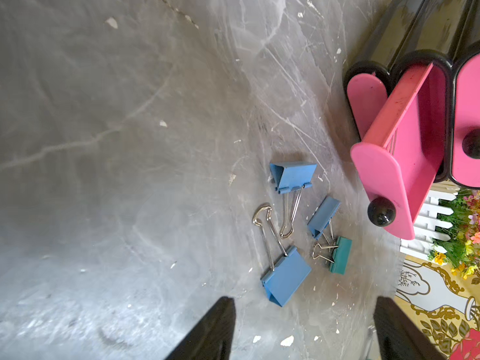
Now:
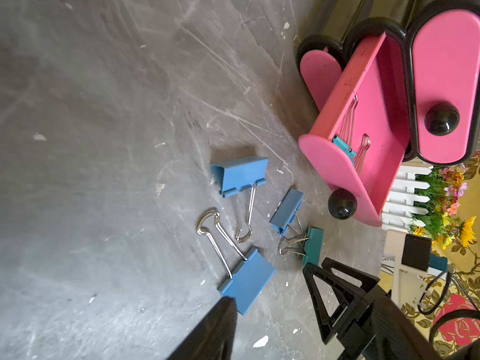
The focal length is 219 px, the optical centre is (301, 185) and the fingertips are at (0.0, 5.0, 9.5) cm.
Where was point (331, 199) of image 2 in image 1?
[371, 206]
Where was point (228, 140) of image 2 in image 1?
[284, 144]
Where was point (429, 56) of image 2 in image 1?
[471, 86]
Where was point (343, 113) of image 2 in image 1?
[396, 126]
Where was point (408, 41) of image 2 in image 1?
[454, 71]
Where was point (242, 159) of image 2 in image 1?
[294, 162]
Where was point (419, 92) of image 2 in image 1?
[459, 117]
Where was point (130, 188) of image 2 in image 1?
[212, 174]
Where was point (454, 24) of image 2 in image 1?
out of view
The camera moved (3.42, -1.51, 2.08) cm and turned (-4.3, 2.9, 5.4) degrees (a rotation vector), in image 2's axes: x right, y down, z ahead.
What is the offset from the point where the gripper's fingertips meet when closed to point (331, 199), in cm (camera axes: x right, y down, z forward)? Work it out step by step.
Match in image 1: (371, 206)
Lens distortion: small
With the camera's turn undone = (371, 206) rotated by (4.3, -2.9, -5.4) degrees = (360, 183)
Disparity in x = 360 - 331 = 29 px
Pixels from centre = 360 - 301 = 59 px
Depth = (focal length * move right - pixels from centre * move ahead) / disparity = (219 * 3.42 - 59 * 2.08) / 29 = (748.98 - 122.72) / 29 = 626.26 / 29 = 21.6 cm
Right of the camera = (x - centre x) * depth / focal length = (331 - 301) * 21.6 / 219 = 3.0 cm
Down from the camera = (y - centre y) * depth / focal length = (199 - 185) * 21.6 / 219 = 1.4 cm
Offset = (right, down, depth) - fingertips = (3.0, 1.4, 21.6) - (0.0, 5.0, 9.5) = (3.0, -3.6, 12.1) cm
Between the fingers? no
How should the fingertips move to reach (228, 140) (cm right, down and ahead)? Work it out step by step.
Match in image 1: (284, 144)
Lens distortion: small
With the camera's turn undone = (284, 144) rotated by (4.3, -2.9, -5.4) degrees = (268, 129)
Disparity in x = 268 - 228 = 40 px
Pixels from centre = 268 - 301 = -33 px
Depth = (focal length * move right - pixels from centre * move ahead) / disparity = (219 * 3.42 - (-33) * 2.08) / 40 = (748.98 - (-68.64)) / 40 = 817.62 / 40 = 20.4 cm
Right of the camera ~ -6.8 cm
Down from the camera ~ -3.9 cm
Offset = (right, down, depth) - fingertips = (-6.8, -3.9, 20.4) - (0.0, 5.0, 9.5) = (-6.8, -8.9, 10.9) cm
Between the fingers? no
